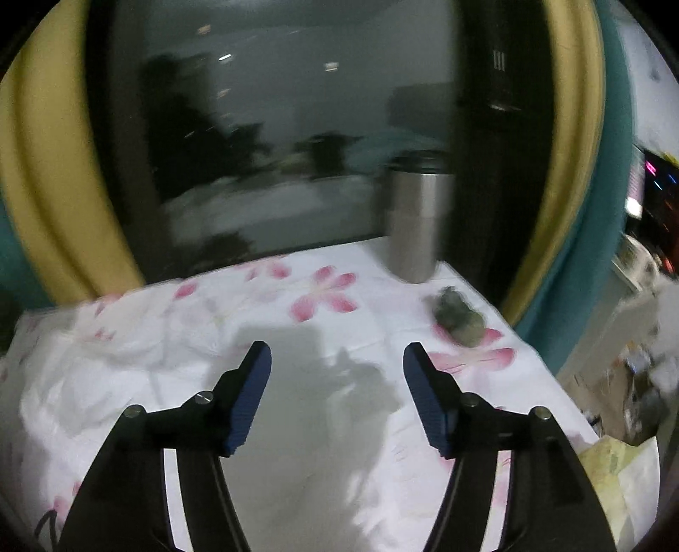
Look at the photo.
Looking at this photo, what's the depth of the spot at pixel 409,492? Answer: 13 cm
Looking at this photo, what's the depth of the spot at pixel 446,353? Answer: 24 cm
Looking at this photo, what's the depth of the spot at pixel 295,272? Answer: 38 cm
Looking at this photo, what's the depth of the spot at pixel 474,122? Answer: 58 cm
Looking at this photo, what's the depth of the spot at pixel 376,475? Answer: 15 cm
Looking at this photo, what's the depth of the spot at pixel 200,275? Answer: 39 cm
